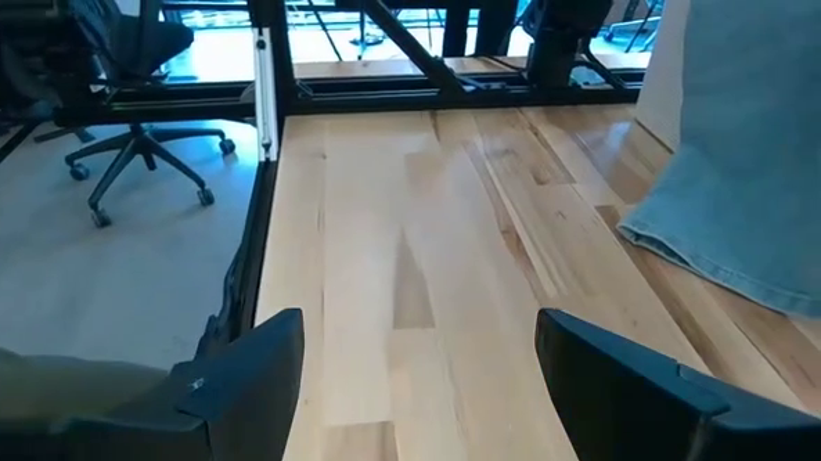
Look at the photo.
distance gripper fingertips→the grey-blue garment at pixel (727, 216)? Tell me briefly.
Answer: 400 millimetres, roughly.
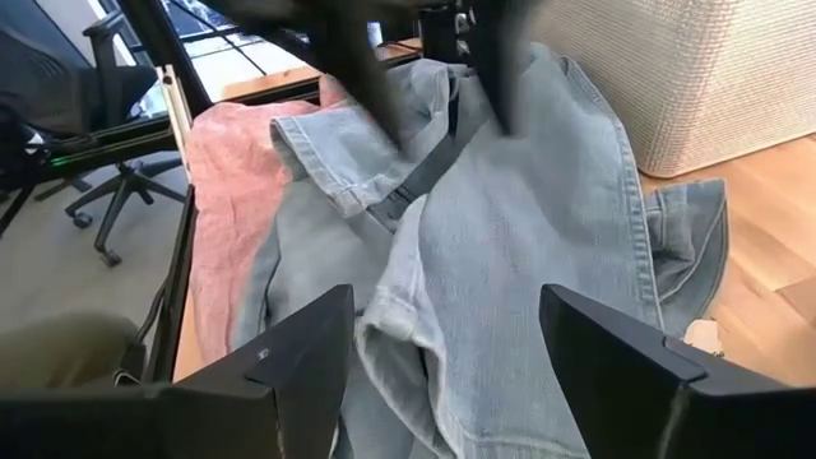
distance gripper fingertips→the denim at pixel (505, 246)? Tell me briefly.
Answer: 181 millimetres, roughly.
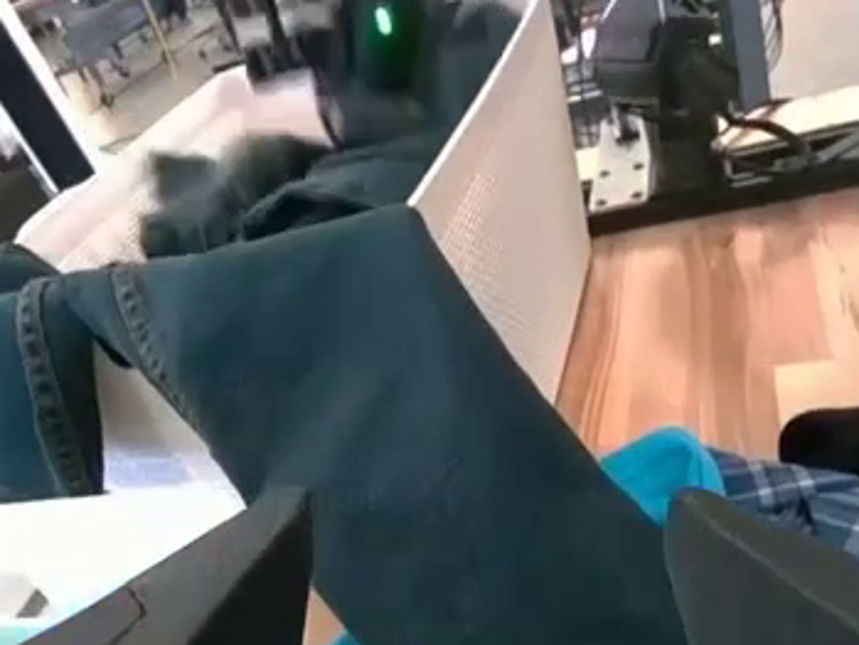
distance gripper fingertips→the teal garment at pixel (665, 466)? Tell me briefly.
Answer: 289 millimetres, roughly.
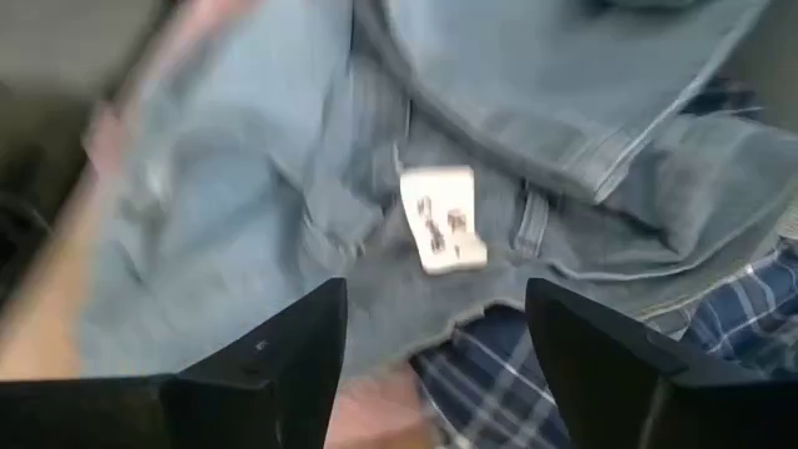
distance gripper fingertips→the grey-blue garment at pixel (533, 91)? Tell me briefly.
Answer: 133 millimetres, roughly.
